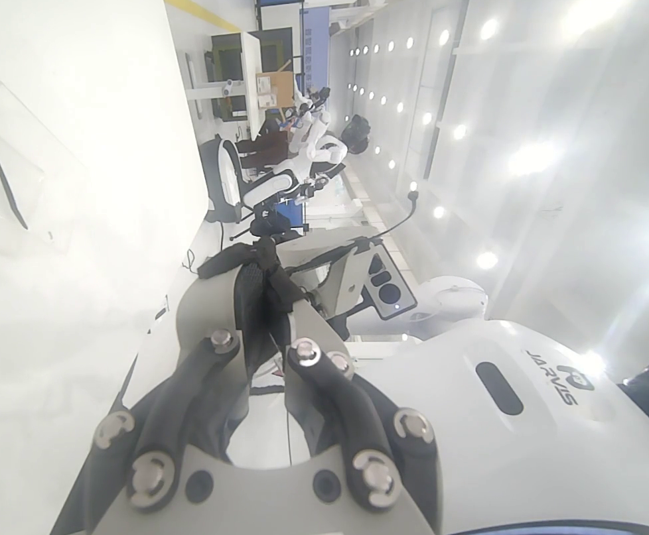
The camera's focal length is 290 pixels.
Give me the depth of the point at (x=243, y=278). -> 0.12 meters
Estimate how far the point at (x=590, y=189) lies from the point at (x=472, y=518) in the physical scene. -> 4.56 meters
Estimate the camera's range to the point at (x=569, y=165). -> 4.03 meters
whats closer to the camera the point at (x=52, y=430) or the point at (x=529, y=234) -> The point at (x=52, y=430)
